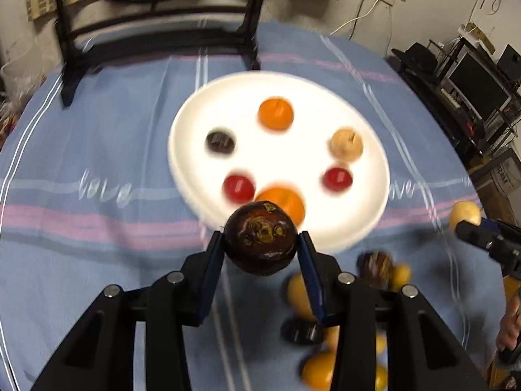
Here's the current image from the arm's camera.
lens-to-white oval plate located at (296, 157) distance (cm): 26
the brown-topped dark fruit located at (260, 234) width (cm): 4
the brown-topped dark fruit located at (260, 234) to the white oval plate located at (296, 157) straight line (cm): 16
